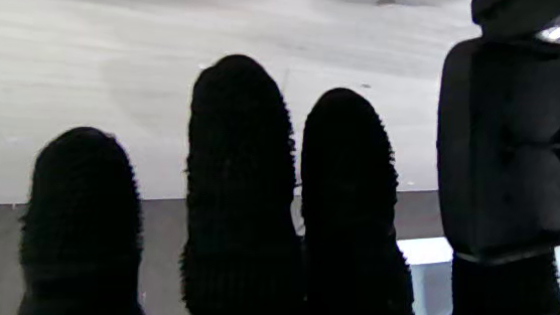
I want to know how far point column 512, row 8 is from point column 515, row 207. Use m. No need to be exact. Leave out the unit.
0.03
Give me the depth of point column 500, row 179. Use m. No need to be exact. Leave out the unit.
0.09
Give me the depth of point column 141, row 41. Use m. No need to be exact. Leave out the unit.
0.12
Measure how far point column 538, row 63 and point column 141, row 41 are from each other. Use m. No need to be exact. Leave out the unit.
0.08
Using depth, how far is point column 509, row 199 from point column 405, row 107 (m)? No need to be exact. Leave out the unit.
0.10
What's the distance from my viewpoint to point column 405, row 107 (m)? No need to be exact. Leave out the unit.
0.19
